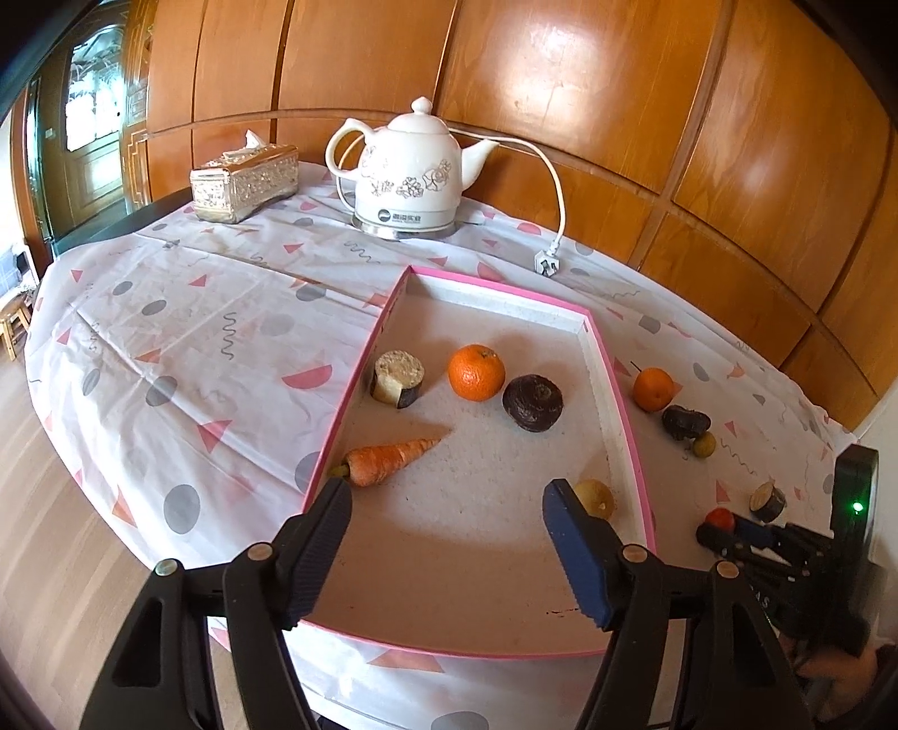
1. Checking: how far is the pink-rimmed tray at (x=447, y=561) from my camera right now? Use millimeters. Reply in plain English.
Measured from the camera, the pink-rimmed tray at (x=447, y=561) is 167 mm away.
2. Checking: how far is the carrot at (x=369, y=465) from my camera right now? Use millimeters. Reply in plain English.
Measured from the camera, the carrot at (x=369, y=465) is 175 mm away.
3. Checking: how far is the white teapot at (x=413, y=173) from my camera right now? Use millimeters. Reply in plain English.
Measured from the camera, the white teapot at (x=413, y=173) is 362 mm away.
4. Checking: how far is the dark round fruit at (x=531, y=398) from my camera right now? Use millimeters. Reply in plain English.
Measured from the camera, the dark round fruit at (x=531, y=398) is 228 mm away.
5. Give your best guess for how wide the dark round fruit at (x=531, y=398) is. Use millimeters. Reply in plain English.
A gripper closing on the dark round fruit at (x=531, y=398) needs an opening of about 41 mm.
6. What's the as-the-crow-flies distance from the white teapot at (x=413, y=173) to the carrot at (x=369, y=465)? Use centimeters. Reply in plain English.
The straight-line distance between the white teapot at (x=413, y=173) and the carrot at (x=369, y=465) is 35.8 cm.
